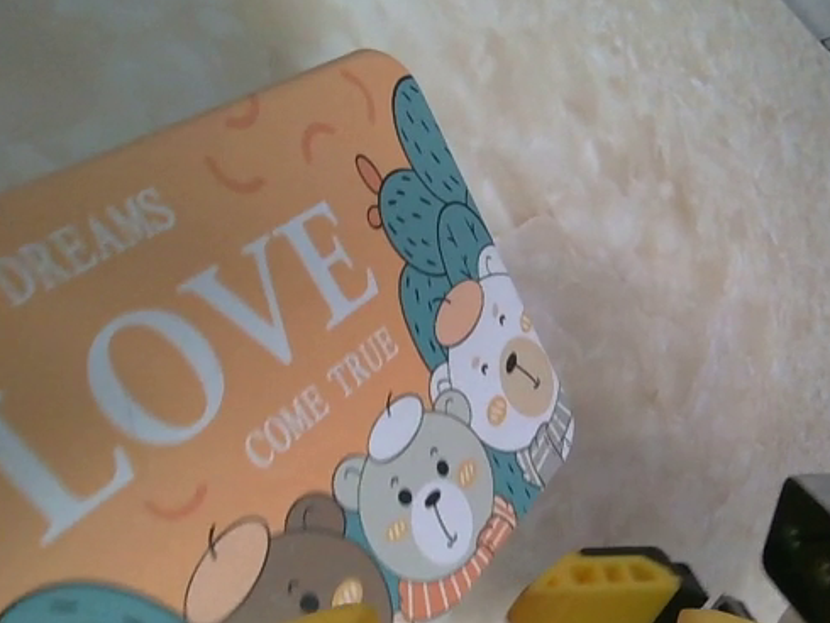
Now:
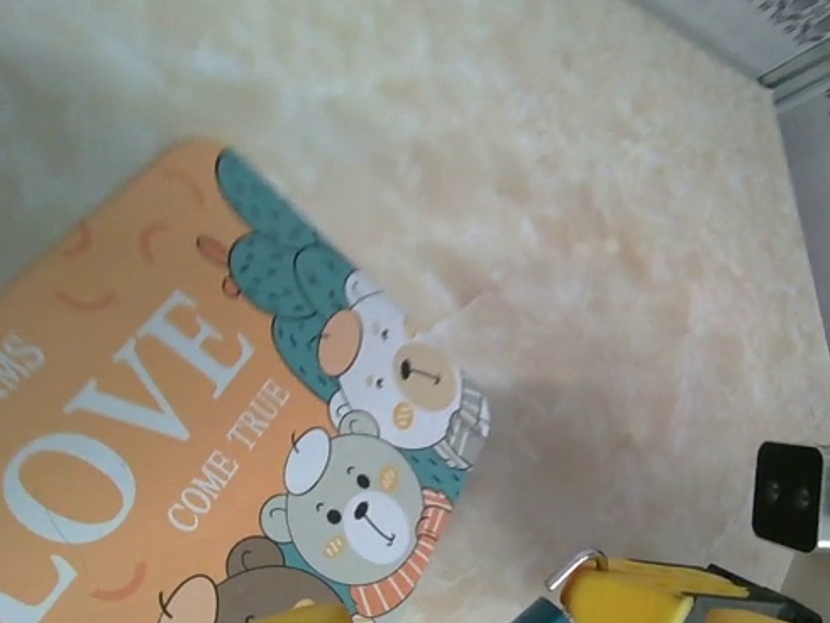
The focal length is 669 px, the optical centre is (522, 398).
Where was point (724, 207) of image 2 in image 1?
[774, 170]
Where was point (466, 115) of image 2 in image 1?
[546, 14]
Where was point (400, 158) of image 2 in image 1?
[474, 47]
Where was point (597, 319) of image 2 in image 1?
[642, 264]
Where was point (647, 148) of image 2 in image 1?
[714, 91]
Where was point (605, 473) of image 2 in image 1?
[628, 426]
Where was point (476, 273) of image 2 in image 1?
[534, 192]
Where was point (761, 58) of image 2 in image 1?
out of view
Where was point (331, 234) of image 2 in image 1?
hidden
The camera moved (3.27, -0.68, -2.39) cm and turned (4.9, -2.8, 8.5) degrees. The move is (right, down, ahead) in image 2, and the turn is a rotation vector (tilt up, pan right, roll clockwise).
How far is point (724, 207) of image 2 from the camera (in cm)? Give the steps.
Match in image 1: (774, 170)
Lens distortion: small
Corrected for the turn = (774, 170) rotated by (-4.9, 2.8, -8.5) degrees = (772, 192)
Disparity in x = 772 - 724 = 48 px
Pixels from centre = 772 - 522 = 250 px
Depth = (focal length * move right - pixels from centre * move ahead) / disparity = (669 * 3.27 - 250 * (-2.39)) / 48 = (2187.63 - (-597.5)) / 48 = 2785.13 / 48 = 58.0 cm
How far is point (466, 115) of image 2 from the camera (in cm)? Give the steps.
Match in image 1: (546, 14)
Lens distortion: small
Corrected for the turn = (546, 14) rotated by (-4.9, 2.8, -8.5) degrees = (526, 84)
Disparity in x = 526 - 466 = 60 px
Pixels from centre = 526 - 522 = 4 px
Depth = (focal length * move right - pixels from centre * move ahead) / disparity = (669 * 3.27 - 4 * (-2.39)) / 60 = (2187.63 - (-9.56)) / 60 = 2197.19 / 60 = 36.6 cm
